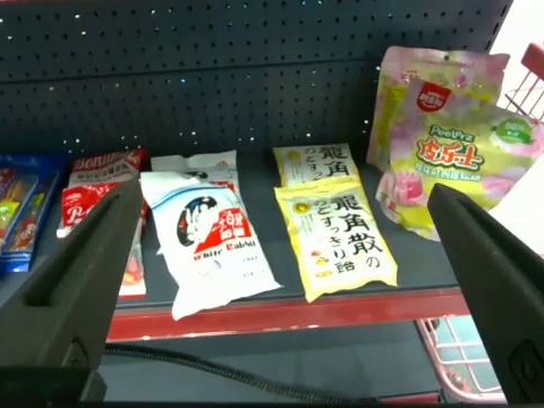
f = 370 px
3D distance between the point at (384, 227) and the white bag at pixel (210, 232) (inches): 9.7
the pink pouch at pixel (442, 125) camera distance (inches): 17.7
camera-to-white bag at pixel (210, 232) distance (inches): 18.1
